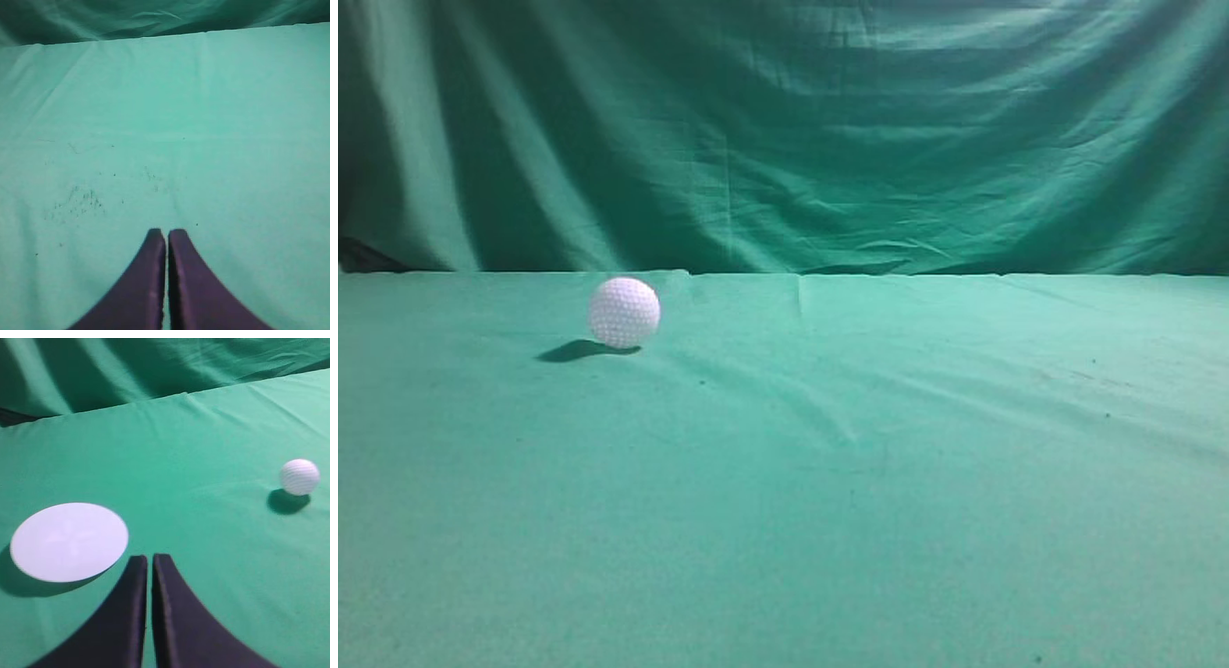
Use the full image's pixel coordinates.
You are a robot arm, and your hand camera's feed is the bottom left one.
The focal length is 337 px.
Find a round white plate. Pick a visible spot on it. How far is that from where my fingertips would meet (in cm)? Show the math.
Where the fingertips would meet: at (151, 580), depth ≈ 12.0 cm
Round white plate: at (69, 541), depth ≈ 35.0 cm
Ahead = object depth − fingertip depth = 35.0 − 12.0 = 23.0 cm
Right of the fingertips ≈ -8.1 cm
Down from the fingertips ≈ 2.0 cm
Straight-line distance = √(ahead² + right² + down²) = √(23.0² + (-8.1)² + 2.0²) = 24.5 cm
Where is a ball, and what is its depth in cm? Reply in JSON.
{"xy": [300, 476], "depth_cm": 35.5}
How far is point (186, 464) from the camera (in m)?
0.468
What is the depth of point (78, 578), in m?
0.309
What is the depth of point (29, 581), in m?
0.320
